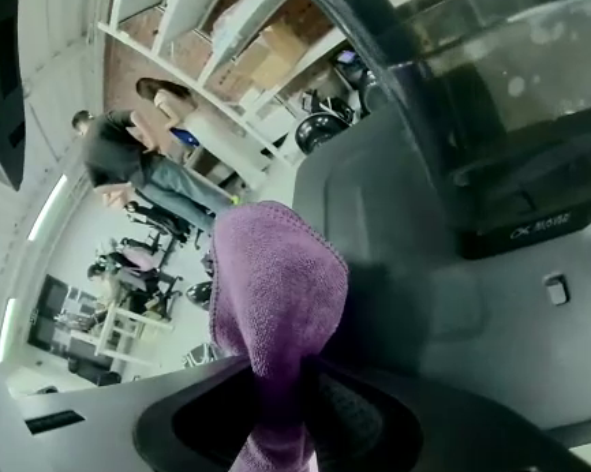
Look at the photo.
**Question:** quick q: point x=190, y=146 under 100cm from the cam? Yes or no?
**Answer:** No

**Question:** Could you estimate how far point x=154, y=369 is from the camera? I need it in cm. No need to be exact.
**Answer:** Roughly 197cm

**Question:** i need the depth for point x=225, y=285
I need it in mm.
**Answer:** Roughly 94mm

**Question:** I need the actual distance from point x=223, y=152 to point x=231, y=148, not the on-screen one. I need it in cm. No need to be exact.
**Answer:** Roughly 9cm

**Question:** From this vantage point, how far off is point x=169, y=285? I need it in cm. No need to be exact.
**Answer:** Roughly 260cm

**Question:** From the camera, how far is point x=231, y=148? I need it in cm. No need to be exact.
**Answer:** Roughly 189cm

